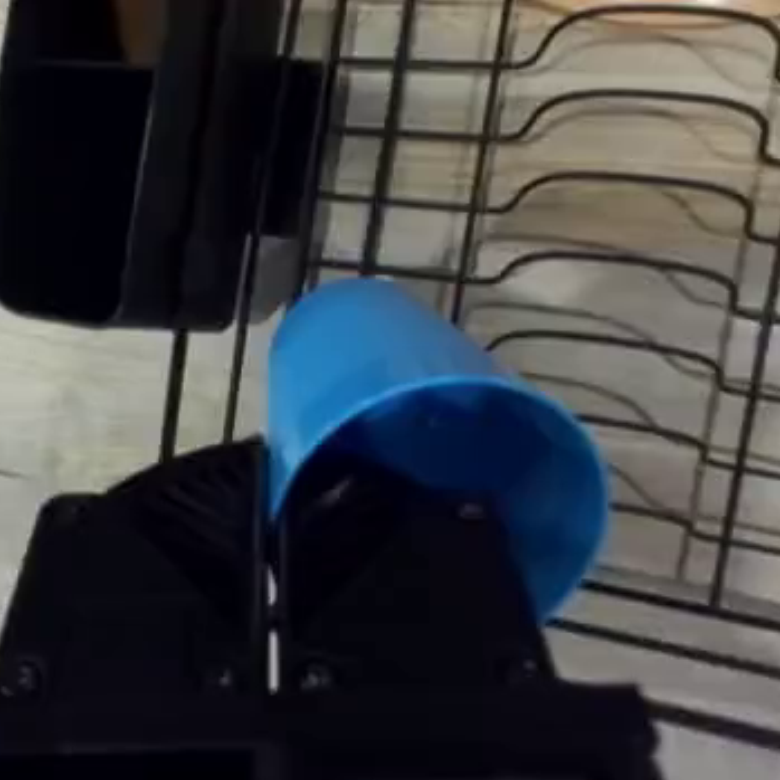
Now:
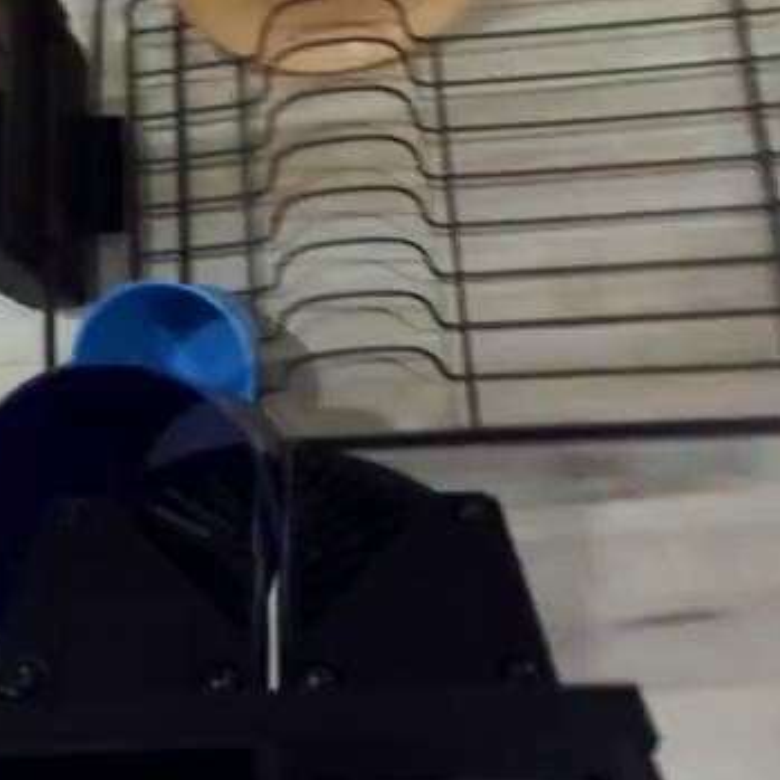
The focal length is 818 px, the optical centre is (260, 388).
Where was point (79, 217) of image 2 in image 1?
[236, 212]
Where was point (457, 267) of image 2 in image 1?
[748, 368]
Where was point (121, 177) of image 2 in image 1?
[303, 157]
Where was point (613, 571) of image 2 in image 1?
out of view
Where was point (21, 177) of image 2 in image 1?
[159, 213]
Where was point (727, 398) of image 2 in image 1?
out of view
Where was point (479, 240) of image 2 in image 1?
out of view
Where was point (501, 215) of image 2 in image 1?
out of view
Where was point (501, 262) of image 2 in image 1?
out of view
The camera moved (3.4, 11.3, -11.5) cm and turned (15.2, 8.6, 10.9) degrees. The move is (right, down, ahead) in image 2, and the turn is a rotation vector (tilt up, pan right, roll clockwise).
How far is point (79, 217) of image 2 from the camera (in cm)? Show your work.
In image 1: (236, 212)
Lens distortion: small
Without the rotation = (236, 212) rotated by (-15.2, -8.6, -10.9) degrees = (101, 449)
Shift in y = 449 - 217 = 232 px
Pixels from centre = 449 - 388 = 61 px
Depth = (focal length × move down - pixels from centre × move ahead) / shift = (818 × 11.3 - 61 × (-11.5)) / 232 = (9243.4 - (-701.5)) / 232 = 9944.9 / 232 = 42.9 cm
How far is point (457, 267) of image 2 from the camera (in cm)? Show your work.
In image 1: (748, 368)
Lens distortion: small
Without the rotation = (748, 368) rotated by (-15.2, -8.6, -10.9) degrees = (608, 504)
Shift in y = 504 - 267 = 237 px
Pixels from centre = 504 - 388 = 116 px
Depth = (focal length × move down - pixels from centre × move ahead) / shift = (818 × 11.3 - 116 × (-11.5)) / 237 = (9243.4 - (-1334)) / 237 = 10577.4 / 237 = 44.6 cm
